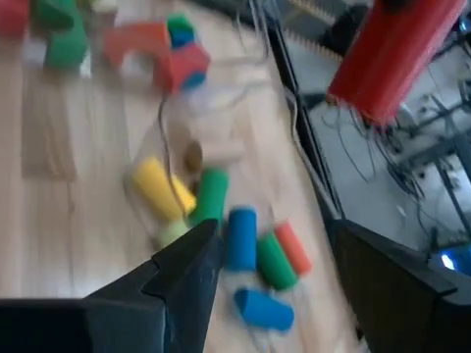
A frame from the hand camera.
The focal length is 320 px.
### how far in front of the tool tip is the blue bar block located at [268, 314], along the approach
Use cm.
15.0 centimeters

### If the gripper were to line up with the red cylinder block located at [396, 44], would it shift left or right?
right

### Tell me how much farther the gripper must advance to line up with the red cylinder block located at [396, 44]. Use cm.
2.0 centimeters

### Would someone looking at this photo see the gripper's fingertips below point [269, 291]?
no

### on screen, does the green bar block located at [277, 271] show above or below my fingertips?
below

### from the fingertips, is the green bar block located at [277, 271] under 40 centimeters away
yes

